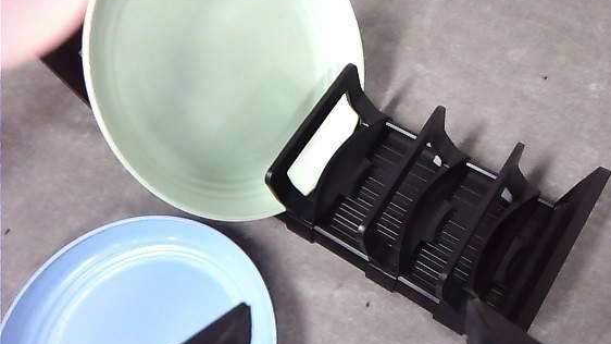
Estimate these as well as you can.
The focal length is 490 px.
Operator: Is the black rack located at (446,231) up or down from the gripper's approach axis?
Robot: down
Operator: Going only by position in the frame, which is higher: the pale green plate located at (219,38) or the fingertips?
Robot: the pale green plate located at (219,38)
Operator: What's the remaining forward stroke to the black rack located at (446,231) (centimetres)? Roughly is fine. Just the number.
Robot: 22
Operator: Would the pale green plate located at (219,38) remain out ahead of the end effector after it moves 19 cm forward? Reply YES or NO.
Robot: YES
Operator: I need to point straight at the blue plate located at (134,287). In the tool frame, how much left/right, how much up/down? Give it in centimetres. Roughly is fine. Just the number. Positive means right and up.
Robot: -17, -12
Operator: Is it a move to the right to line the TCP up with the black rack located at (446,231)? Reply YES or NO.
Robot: YES
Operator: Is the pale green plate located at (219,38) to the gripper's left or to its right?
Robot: left
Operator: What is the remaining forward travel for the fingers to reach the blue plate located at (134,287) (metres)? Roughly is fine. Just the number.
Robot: 0.22
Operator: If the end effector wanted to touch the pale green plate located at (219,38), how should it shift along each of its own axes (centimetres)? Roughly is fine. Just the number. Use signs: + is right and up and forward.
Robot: -9, 5, 24
